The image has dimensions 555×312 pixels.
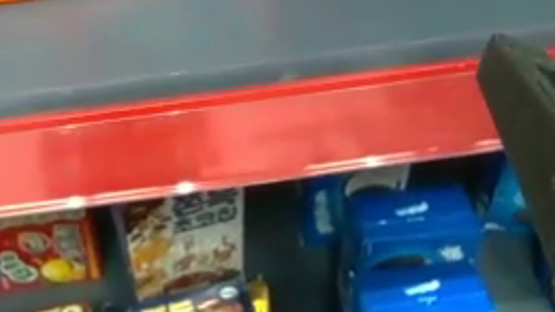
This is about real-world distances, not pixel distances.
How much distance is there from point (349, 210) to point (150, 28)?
345 millimetres

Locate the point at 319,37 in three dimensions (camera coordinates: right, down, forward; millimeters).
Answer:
(17, -50, 300)

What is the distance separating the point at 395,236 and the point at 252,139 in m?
0.318

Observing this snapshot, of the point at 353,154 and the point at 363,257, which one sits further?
the point at 363,257

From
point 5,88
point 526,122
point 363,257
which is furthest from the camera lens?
point 363,257

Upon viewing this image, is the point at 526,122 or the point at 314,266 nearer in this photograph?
the point at 526,122

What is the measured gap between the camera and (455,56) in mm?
308

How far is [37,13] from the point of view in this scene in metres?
0.302

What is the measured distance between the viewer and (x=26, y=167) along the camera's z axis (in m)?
0.265

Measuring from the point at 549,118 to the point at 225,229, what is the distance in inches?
20.07

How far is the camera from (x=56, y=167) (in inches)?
10.57

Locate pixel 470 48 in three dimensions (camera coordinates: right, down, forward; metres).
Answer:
(0.080, -0.046, 0.308)

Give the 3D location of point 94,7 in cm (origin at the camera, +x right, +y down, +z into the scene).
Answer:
(-8.2, -6.7, 30.7)

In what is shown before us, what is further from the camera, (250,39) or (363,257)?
(363,257)

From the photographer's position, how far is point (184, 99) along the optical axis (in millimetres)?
275

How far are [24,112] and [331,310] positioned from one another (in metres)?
0.451

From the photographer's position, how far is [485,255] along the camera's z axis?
0.718m

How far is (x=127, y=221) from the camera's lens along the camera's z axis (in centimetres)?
56.5

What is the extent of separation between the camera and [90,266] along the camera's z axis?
0.624m

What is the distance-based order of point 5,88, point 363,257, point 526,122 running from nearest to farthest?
point 526,122 < point 5,88 < point 363,257

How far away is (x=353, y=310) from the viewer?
561 mm

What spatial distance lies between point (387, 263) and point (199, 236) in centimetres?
15.3

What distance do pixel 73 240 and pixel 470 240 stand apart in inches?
12.74
